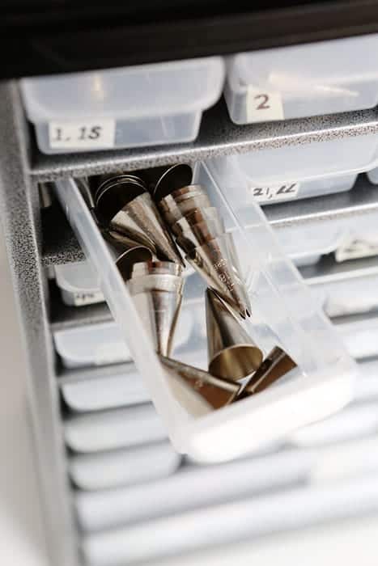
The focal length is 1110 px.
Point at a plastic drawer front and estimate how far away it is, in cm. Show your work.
Pixel: (121, 104)
Opposite edges: (29, 119), (220, 91)
Size in the image = √((220 − 29)² + (119 − 91)²) = 193 px
Real size ≈ 6.1 cm
Depth = focal length × real size ÷ size in the image = 1110 × 6.1 ÷ 193 = 35.1 cm
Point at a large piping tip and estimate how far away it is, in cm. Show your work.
Pixel: (228, 342)
Opposite edges: (207, 289), (243, 378)
Size in the image = √((243 − 207)² + (378 − 289)²) = 96 px
Real size ≈ 3.1 cm
Depth = focal length × real size ÷ size in the image = 1110 × 3.1 ÷ 96 = 35.8 cm
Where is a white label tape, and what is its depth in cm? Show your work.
Pixel: (82, 134)
Opposite edges: (48, 136), (115, 133)
Size in the image = √((115 − 48)² + (136 − 133)²) = 67 px
Real size ≈ 2.1 cm
Depth = focal length × real size ÷ size in the image = 1110 × 2.1 ÷ 67 = 34.8 cm
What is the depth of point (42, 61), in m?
0.327
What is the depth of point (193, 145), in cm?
37.2
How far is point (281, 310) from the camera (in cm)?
38.7
